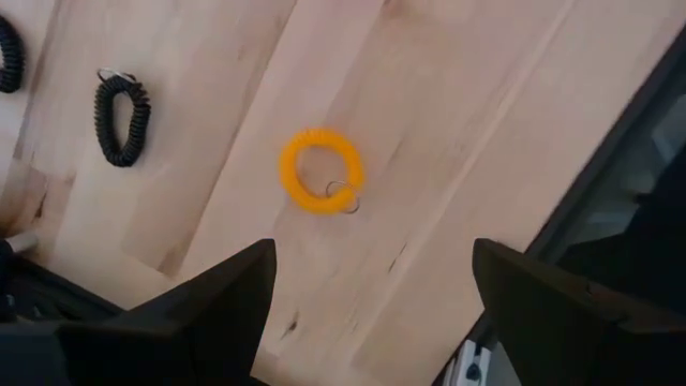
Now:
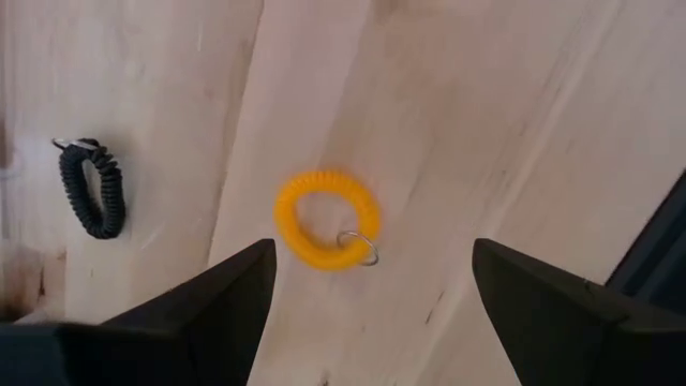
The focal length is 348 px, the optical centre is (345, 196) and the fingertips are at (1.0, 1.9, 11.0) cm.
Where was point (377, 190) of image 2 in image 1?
[365, 151]
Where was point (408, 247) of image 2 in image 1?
[384, 201]
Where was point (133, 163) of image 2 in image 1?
[161, 102]
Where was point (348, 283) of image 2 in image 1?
[330, 227]
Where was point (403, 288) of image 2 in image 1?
[375, 237]
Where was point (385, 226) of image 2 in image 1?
[368, 181]
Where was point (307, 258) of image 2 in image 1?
[299, 200]
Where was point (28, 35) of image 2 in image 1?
out of view
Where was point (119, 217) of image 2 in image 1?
[138, 148]
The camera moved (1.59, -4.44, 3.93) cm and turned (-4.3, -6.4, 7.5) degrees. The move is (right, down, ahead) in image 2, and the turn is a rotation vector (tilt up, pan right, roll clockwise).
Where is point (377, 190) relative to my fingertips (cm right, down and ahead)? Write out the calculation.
Match in image 1: (365, 151)
Lens distortion: small
Corrected for the turn = (365, 151) rotated by (4.3, 6.4, -7.5) degrees = (397, 119)
Disparity in y = 119 - 190 = -71 px
Pixels from centre = 119 - 196 = -77 px
Depth = (focal length × move down - pixels from centre × move ahead) / disparity = (348 × (-4.44) - (-77) × 3.93) / (-71) = (-1545.12 - (-302.61)) / (-71) = -1242.51 / (-71) = 17.5 cm
Right of the camera = (x - centre x) × depth / focal length = (377 - 345) × 17.5 / 348 = 1.6 cm
Down from the camera = (y - centre y) × depth / focal length = (190 - 196) × 17.5 / 348 = -0.3 cm
Offset = (right, down, depth) - fingertips = (1.6, -0.3, 17.5) - (1.0, 1.9, 11.0) = (0.6, -2.2, 6.5) cm
Between the fingers? no
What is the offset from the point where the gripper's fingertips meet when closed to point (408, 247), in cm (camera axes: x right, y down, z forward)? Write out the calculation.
Match in image 1: (384, 201)
Lens distortion: small
Corrected for the turn = (384, 201) rotated by (4.3, 6.4, -7.5) degrees = (423, 167)
Disparity in y = 167 - 247 = -80 px
Pixels from centre = 167 - 196 = -29 px
Depth = (focal length × move down - pixels from centre × move ahead) / disparity = (348 × (-4.44) - (-29) × 3.93) / (-80) = (-1545.12 - (-113.97)) / (-80) = -1431.15 / (-80) = 17.9 cm
Right of the camera = (x - centre x) × depth / focal length = (408 - 345) × 17.9 / 348 = 3.2 cm
Down from the camera = (y - centre y) × depth / focal length = (247 - 196) × 17.9 / 348 = 2.6 cm
Offset = (right, down, depth) - fingertips = (3.2, 2.6, 17.9) - (1.0, 1.9, 11.0) = (2.2, 0.7, 6.9) cm
Between the fingers? no
